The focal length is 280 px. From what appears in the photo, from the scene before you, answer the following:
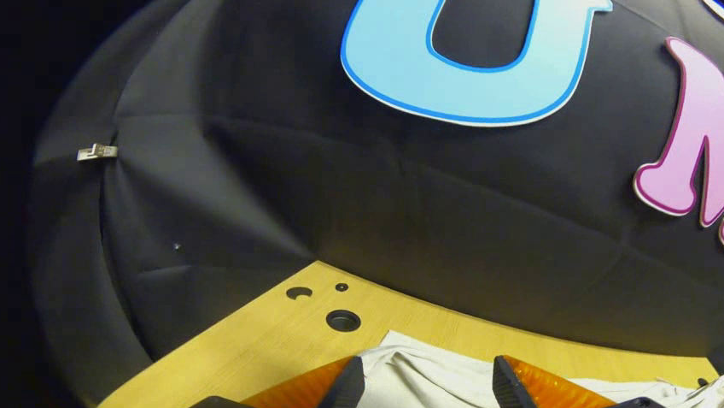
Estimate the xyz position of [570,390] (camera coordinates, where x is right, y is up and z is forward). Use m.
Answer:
(0.083, -0.088, 0.063)

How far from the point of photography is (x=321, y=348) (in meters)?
0.323

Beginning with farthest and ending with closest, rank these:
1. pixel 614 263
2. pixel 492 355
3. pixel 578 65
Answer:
pixel 492 355 > pixel 614 263 > pixel 578 65

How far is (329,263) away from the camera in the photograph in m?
0.518

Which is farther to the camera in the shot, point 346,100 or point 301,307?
point 301,307

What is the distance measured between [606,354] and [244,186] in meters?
0.797

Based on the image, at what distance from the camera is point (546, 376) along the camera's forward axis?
8.0 centimetres

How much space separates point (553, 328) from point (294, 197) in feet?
1.706

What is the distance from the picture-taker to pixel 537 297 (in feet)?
1.076

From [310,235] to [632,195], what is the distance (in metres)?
0.507

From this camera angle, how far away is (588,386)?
216mm

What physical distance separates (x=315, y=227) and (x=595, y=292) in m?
0.475

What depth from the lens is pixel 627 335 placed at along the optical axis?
0.259 m

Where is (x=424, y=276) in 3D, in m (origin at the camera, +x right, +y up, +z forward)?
(0.098, -0.132, 0.415)

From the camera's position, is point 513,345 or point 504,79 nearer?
point 504,79

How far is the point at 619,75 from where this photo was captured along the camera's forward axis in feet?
0.549

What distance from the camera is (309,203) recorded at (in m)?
0.448

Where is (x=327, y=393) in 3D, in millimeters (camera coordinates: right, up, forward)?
(-22, -91, 93)

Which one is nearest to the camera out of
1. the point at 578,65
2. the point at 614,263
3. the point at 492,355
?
the point at 578,65

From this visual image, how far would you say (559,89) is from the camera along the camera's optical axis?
21.2cm

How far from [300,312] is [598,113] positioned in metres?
0.505

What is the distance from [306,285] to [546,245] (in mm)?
399
